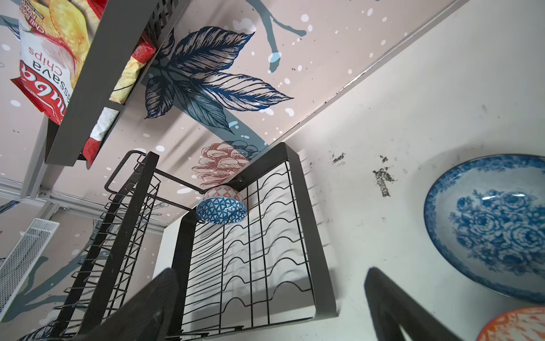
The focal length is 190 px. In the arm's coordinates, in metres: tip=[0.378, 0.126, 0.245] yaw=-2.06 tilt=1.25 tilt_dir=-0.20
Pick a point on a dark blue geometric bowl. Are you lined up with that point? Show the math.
Dark blue geometric bowl: at (221, 208)
Spot straight below the gripper: (393, 306)
Error right in the image ≈ -0.287 m
Error up in the image ≈ 0.195 m
Image right, in the arm's axes = (cos(yaw), sin(yaw)) = (cos(-2.06), sin(-2.06)) = (-0.470, -0.883)
Image up, in the arm's axes = (-sin(yaw), cos(yaw)) = (0.883, -0.470)
Move = error right · image right + error up · image up = -0.287 · (-0.470, -0.883) + 0.195 · (0.883, -0.470) = (0.307, 0.162) m
Goal = tip + move = (0.378, 0.126) + (0.307, 0.162) = (0.685, 0.288) m
Length of the move = √(0.307² + 0.162²) = 0.347 m
Lined up (within 0.02 m)? 0.347 ≥ 0.02, so no
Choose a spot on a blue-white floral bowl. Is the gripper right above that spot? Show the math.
Blue-white floral bowl: at (495, 227)
Spot straight below the gripper: (393, 306)
Error right in the image ≈ 0.123 m
Error up in the image ≈ 0.056 m
Image right, in the arm's axes = (cos(yaw), sin(yaw)) = (cos(-2.06), sin(-2.06)) = (-0.470, -0.883)
Image up, in the arm's axes = (-sin(yaw), cos(yaw)) = (0.883, -0.470)
Move = error right · image right + error up · image up = 0.123 · (-0.470, -0.883) + 0.056 · (0.883, -0.470) = (-0.008, -0.135) m
Goal = tip + move = (0.378, 0.126) + (-0.008, -0.135) = (0.370, -0.009) m
Length of the move = √((-0.008)² + (-0.135)²) = 0.135 m
Lined up (within 0.02 m)? 0.135 ≥ 0.02, so no
